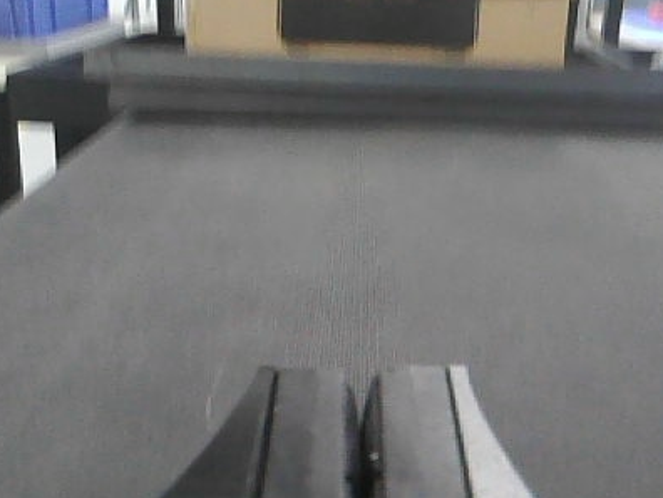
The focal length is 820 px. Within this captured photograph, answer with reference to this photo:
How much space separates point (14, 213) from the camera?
2.201 ft

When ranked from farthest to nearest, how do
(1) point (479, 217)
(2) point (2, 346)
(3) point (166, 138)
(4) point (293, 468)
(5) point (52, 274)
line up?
(3) point (166, 138) > (1) point (479, 217) > (5) point (52, 274) > (2) point (2, 346) > (4) point (293, 468)

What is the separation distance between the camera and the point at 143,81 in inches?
37.04

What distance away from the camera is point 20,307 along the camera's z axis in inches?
20.19

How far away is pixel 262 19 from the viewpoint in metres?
0.940

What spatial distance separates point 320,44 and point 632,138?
1.214 ft

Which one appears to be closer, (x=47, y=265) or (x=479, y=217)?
(x=47, y=265)

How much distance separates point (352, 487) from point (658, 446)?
336 millimetres

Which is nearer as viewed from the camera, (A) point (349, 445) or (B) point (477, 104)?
(A) point (349, 445)

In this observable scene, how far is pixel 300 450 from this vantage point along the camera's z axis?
95 mm

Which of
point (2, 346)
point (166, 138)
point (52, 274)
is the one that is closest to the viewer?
point (2, 346)

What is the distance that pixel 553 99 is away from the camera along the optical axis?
36.94 inches

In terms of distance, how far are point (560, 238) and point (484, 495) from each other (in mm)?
566

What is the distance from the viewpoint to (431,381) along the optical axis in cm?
11.0

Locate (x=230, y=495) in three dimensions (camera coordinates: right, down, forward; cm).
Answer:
(-1.1, 2.6, 8.9)

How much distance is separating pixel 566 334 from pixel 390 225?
19.9 centimetres

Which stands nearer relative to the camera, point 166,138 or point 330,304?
point 330,304

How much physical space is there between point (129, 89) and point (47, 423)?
61.6 cm

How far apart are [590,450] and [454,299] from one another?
0.162 m

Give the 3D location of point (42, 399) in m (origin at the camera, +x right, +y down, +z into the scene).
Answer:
(-0.141, 0.073, 0.417)

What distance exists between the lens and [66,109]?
4.271ft

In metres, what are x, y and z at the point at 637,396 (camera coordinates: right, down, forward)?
(0.155, 0.074, 0.427)

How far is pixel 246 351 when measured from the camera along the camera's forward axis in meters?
0.463
